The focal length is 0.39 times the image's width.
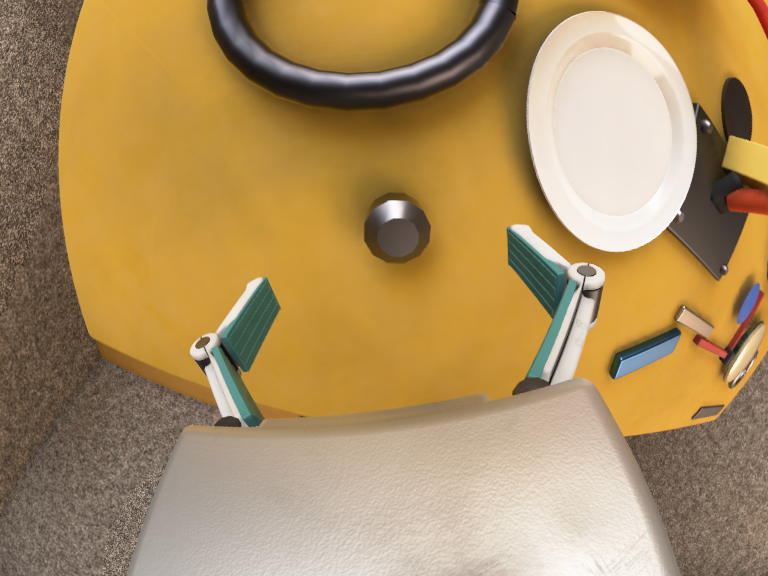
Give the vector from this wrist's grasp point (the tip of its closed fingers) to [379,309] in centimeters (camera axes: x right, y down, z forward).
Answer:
(-0.5, 2.9, 7.5)

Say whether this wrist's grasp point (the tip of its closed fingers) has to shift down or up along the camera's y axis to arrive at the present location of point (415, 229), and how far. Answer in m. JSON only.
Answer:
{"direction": "up", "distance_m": 0.024}

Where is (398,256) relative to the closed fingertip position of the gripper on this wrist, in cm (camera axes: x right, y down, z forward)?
(0.8, -0.9, 1.5)

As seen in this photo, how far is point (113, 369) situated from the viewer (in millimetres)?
1400

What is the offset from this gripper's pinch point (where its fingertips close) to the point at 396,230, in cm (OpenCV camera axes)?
(0.6, -2.4, 0.6)

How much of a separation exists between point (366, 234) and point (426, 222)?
0.127ft

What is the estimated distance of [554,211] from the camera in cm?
18.5

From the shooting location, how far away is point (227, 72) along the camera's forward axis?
15.0 centimetres

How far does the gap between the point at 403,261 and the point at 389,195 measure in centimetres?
4.5

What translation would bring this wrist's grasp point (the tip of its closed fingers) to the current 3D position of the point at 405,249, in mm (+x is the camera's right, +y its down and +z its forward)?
(12, -13, 12)

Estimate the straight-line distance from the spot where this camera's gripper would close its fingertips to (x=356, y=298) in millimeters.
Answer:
76

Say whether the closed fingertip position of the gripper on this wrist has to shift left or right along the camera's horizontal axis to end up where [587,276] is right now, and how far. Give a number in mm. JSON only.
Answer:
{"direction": "right", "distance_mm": 79}

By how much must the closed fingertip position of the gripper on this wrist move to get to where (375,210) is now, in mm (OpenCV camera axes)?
(-7, -36, 7)

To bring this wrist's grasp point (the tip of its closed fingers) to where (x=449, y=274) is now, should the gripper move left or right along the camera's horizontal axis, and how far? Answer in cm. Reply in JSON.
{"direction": "right", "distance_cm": 5.0}

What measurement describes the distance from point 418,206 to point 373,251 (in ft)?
0.13

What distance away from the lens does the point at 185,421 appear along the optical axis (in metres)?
1.39

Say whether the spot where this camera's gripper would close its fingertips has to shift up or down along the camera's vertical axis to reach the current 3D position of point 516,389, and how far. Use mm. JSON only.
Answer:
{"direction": "down", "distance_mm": 32}

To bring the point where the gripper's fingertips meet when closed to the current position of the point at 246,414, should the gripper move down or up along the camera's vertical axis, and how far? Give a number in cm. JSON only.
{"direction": "down", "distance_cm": 5.1}

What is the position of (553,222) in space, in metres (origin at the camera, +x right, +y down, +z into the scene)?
(0.136, -0.052, 0.209)

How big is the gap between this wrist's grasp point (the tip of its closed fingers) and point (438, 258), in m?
0.07
